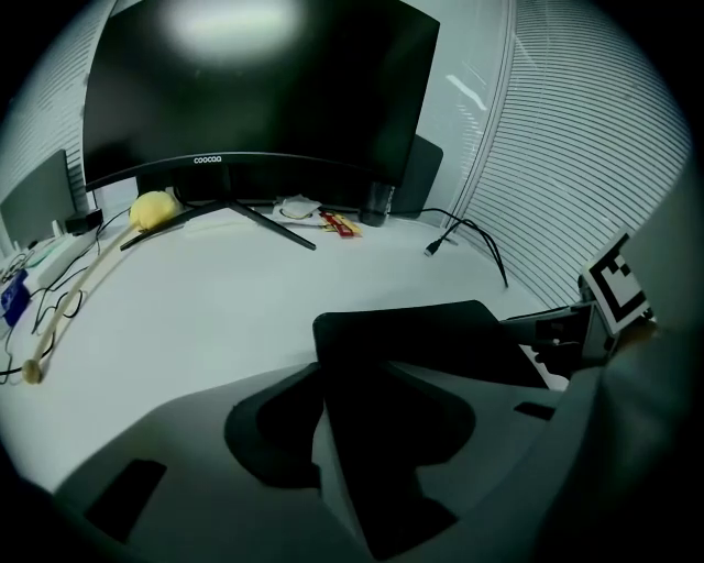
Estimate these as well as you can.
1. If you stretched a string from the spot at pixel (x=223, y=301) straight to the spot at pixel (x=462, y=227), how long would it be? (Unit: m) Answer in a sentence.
distance from the spot at pixel (x=223, y=301) to the spot at pixel (x=462, y=227) is roughly 0.773 m
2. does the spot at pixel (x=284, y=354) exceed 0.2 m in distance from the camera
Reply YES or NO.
NO.
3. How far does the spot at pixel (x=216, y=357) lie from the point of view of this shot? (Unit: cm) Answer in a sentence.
From the viewpoint of this photo, the spot at pixel (x=216, y=357) is 9.5 cm away.
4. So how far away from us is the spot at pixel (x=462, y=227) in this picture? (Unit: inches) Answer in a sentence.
The estimated depth of the spot at pixel (x=462, y=227) from the camera is 23.0 in.
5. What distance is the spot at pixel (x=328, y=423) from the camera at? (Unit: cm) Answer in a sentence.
In camera coordinates, the spot at pixel (x=328, y=423) has a depth of 8.6 cm.
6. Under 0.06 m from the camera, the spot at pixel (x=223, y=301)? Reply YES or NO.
NO.
